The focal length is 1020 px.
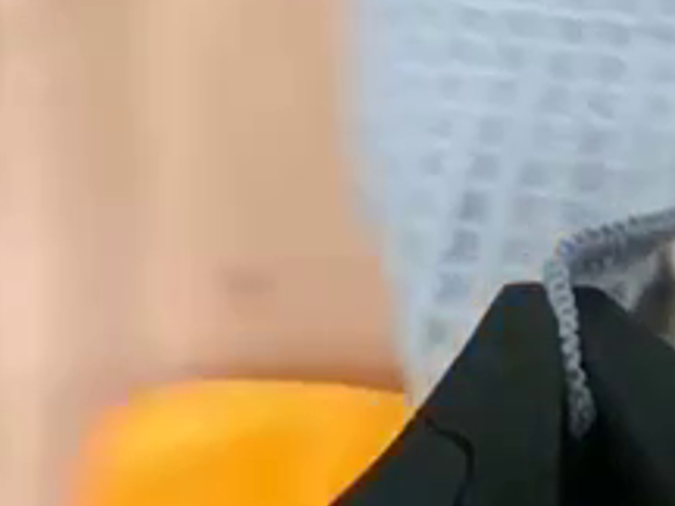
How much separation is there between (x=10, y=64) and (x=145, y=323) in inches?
3.05

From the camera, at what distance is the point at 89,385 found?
275 mm

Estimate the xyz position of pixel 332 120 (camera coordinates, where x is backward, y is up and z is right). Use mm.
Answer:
(-238, 31, -1)

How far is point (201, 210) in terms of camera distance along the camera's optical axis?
0.839 ft

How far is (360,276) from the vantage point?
0.239 m

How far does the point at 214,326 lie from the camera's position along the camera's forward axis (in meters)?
0.257

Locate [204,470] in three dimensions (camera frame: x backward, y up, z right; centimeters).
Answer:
(-24.2, -4.9, -2.9)

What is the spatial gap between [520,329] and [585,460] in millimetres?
14

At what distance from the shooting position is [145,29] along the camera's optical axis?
0.258m

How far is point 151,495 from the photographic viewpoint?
249mm

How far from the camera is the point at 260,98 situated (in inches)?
9.68

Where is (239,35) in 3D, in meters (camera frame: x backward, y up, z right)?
(-0.247, 0.053, -0.023)

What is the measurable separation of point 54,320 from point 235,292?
55 millimetres

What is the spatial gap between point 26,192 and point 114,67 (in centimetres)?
4.2

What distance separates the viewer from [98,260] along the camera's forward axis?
270mm

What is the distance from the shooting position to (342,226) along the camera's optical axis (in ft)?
0.788
